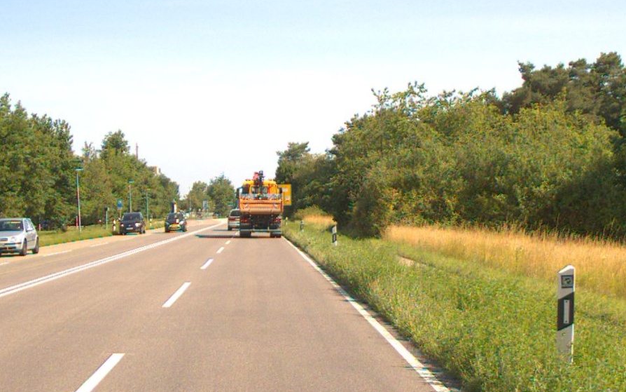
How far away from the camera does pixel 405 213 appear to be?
56613 millimetres

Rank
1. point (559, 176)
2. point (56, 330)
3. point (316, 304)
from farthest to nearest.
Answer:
1. point (559, 176)
2. point (316, 304)
3. point (56, 330)

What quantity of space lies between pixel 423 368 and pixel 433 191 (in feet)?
152

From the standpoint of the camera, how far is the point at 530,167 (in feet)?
178

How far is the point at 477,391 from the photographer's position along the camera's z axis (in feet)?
31.7

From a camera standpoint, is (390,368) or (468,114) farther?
(468,114)

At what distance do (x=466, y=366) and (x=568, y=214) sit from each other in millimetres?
44284

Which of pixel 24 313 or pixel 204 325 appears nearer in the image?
pixel 204 325

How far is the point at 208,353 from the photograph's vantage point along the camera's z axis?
482 inches

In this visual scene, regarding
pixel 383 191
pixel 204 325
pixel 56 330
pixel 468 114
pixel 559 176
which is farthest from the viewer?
pixel 468 114

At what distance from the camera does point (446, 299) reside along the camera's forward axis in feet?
50.9

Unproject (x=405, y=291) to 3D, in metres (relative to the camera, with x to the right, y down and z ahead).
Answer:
(1.36, 1.33, 16.57)

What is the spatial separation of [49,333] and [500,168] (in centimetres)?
4342

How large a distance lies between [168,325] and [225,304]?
11.2 ft

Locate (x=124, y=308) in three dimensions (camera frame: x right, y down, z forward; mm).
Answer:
(-2928, 1678, 17517)

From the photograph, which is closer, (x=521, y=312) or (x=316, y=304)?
(x=521, y=312)

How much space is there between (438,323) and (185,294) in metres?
8.40

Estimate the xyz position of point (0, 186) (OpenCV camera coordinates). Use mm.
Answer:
(-21139, -575, 75919)

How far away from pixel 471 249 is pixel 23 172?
49910 millimetres

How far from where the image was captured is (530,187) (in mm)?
54950

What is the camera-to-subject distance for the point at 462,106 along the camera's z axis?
78.9 meters

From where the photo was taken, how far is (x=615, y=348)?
894 centimetres

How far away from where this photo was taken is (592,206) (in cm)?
5268
